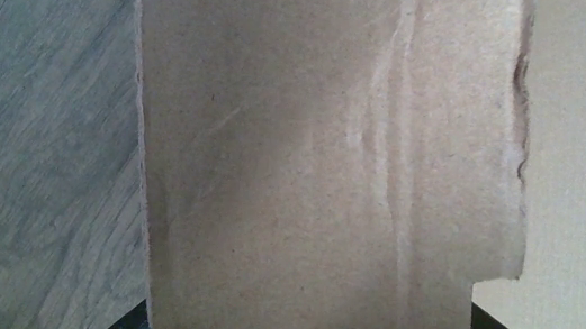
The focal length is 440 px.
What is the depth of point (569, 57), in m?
0.213
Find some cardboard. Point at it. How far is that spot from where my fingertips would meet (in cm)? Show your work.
Where the fingertips would meet: at (304, 308), depth ~ 9.5 cm
Cardboard: at (335, 24), depth ~ 6.6 cm
Ahead = object depth - fingertip depth = 6.6 - 9.5 = -2.9 cm
Right of the fingertips ~ 0.5 cm
Down from the fingertips ~ -5.3 cm
Distance = sqrt(ahead**2 + right**2 + down**2) = sqrt((-2.9)**2 + 0.5**2 + (-5.3)**2) = 6.1 cm
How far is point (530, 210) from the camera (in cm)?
22.2
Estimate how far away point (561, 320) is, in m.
0.221
